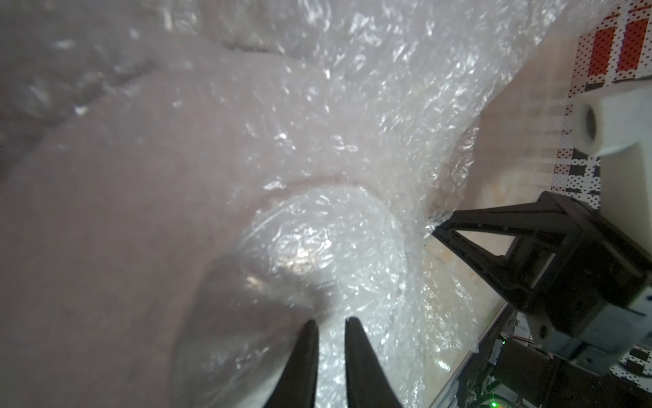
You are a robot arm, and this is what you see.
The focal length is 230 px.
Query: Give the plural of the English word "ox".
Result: Oxen
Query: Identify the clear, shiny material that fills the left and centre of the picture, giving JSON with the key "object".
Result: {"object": "bubble wrap"}
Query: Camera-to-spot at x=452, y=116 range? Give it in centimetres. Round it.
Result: 12cm
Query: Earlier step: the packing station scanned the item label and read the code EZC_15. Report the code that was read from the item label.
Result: EZC_15
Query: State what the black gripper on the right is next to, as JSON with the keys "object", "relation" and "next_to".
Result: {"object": "black gripper", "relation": "next to", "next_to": "bubble wrap"}
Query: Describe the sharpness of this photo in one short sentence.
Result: The photo is rather soft, with blur towards the left side.
